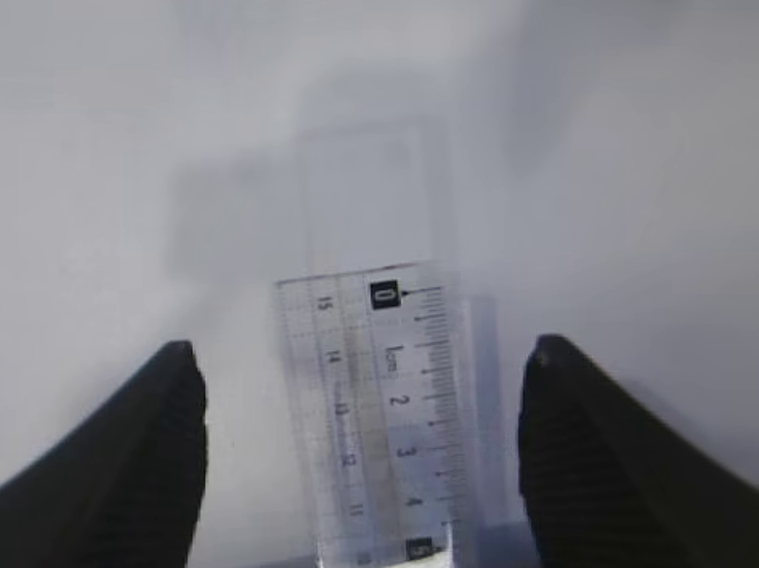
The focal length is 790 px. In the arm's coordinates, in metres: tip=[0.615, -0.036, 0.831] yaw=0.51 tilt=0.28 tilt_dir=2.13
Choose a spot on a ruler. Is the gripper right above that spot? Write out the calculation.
Ruler: pixel (368, 334)
Spot straight below the gripper: (357, 318)
Offset right in the image ~ 0.003 m
Offset up in the image ~ -0.003 m
Image right, in the arm's axes = (cos(yaw), sin(yaw)) = (cos(0.51), sin(0.51)) = (0.873, 0.488)
Image up, in the arm's axes = (-sin(yaw), cos(yaw)) = (-0.488, 0.873)
Move = offset right * image right + offset up * image up = 0.003 * (0.873, 0.488) + (-0.003) * (-0.488, 0.873) = (0.004, -0.001) m
Goal = tip + move = (0.615, -0.036) + (0.004, -0.001) = (0.619, -0.037) m
Length of the move = sqrt(0.004**2 + (-0.001)**2) = 0.004 m
Lined up (within 0.02 m)? 0.004 < 0.02, so yes
